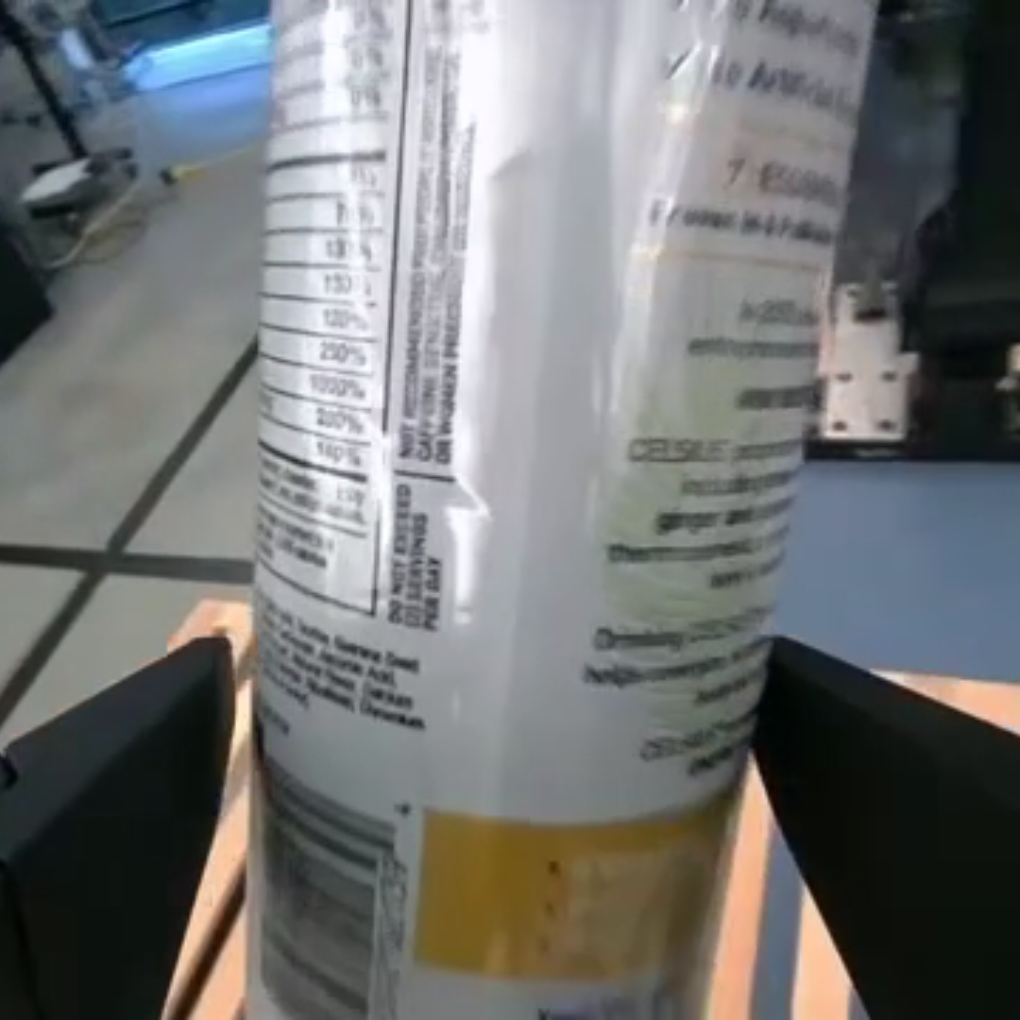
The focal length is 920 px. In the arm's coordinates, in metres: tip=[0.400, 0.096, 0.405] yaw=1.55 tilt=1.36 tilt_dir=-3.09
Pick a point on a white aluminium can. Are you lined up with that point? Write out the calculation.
White aluminium can: at (559, 160)
Spot straight below the gripper: (488, 678)
Error right in the picture ≈ 0.020 m
Error up in the picture ≈ -0.009 m (measured in the arm's xy plane; from this camera angle, the point appears above the landing spot)
Picture right, in the arm's axes = (cos(yaw), sin(yaw)) = (cos(1.55), sin(1.55)) = (0.021, 1.000)
Picture up, in the arm's axes = (-sin(yaw), cos(yaw)) = (-1.000, 0.021)
Move = error right × picture right + error up × picture up = 0.020 × (0.021, 1.000) + (-0.009) × (-1.000, 0.021) = (0.009, 0.020) m
Target = tip + move = (0.400, 0.096) + (0.009, 0.020) = (0.409, 0.116) m
Distance to move = √(0.009² + 0.020²) = 0.022 m
Lined up (within 0.02 m)? 0.022 ≥ 0.02, so no
